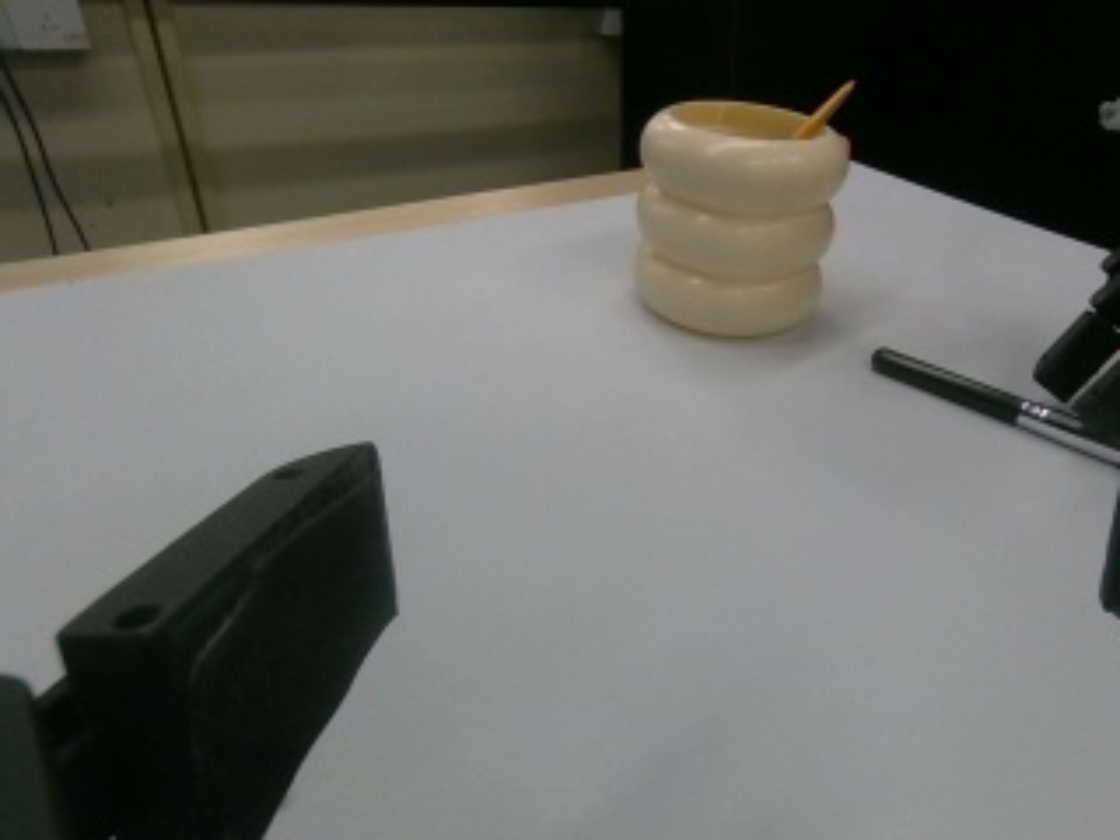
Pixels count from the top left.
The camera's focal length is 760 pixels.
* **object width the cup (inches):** 3.8
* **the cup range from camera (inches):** 14.0
